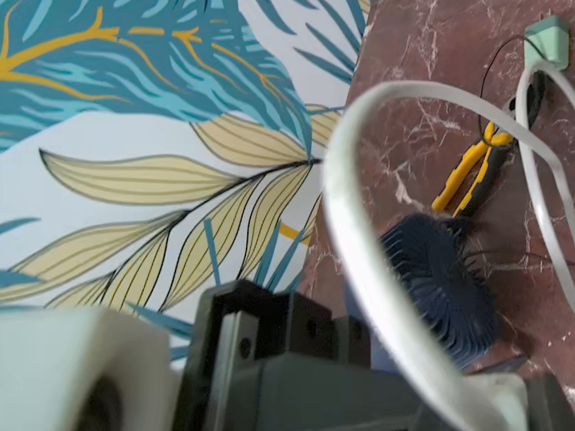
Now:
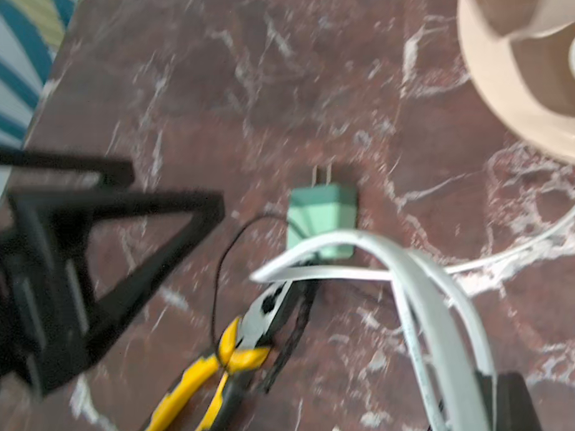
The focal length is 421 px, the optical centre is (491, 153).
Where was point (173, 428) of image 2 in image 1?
[457, 196]
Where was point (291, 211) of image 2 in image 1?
[529, 36]
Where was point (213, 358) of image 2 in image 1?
[481, 142]
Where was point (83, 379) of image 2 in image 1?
[401, 181]
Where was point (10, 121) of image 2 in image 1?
[346, 58]
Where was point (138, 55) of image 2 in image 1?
out of view
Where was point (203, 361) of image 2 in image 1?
[474, 146]
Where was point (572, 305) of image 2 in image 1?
out of view
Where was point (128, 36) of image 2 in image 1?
out of view
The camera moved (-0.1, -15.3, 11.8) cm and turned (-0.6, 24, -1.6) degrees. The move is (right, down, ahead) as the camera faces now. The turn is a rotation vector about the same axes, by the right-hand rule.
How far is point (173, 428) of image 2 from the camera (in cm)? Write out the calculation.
Match in image 1: (457, 196)
Lens distortion: small, but non-square pixels can throw off triangulation
Depth ≈ 31.1 cm
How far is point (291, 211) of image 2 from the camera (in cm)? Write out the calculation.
Match in image 1: (529, 36)
Lens distortion: small, but non-square pixels can throw off triangulation
Depth ≈ 29.1 cm
